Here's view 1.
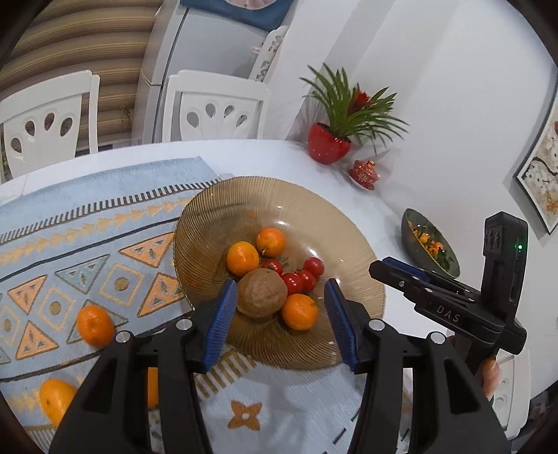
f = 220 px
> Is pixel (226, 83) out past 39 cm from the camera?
yes
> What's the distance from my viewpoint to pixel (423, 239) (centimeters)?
51.3 cm
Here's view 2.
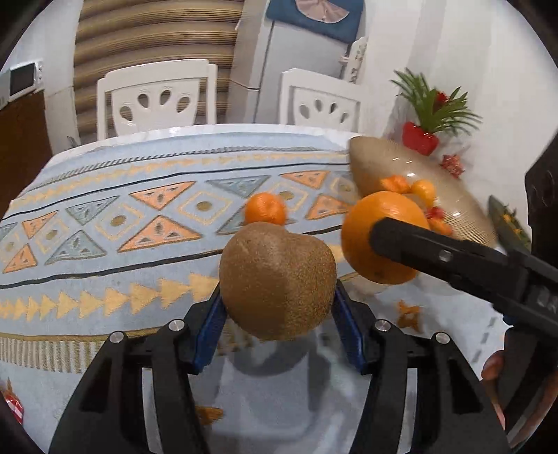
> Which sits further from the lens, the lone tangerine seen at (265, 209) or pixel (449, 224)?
pixel (449, 224)
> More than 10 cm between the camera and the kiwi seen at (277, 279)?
no
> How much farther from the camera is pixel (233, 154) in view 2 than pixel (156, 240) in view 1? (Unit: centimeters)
6.8 cm
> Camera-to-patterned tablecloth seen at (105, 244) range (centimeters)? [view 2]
15.9 cm
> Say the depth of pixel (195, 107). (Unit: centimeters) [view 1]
51.2 cm
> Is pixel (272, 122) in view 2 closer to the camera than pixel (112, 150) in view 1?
no
